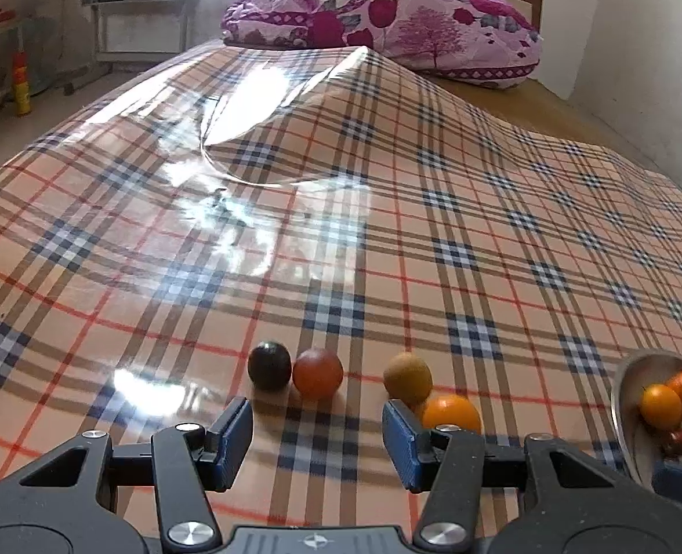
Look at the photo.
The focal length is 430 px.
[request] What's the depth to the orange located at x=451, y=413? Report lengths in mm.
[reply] I'd say 207 mm.
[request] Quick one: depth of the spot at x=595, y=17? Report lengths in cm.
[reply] The spot at x=595, y=17 sits about 157.2 cm away.
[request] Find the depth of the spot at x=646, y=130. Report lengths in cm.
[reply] 131.4 cm.
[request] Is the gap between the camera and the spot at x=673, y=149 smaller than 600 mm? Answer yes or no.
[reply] No.
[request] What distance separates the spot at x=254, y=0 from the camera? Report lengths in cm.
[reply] About 97.8 cm.
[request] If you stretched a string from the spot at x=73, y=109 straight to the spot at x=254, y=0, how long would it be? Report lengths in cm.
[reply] Just about 91.2 cm.
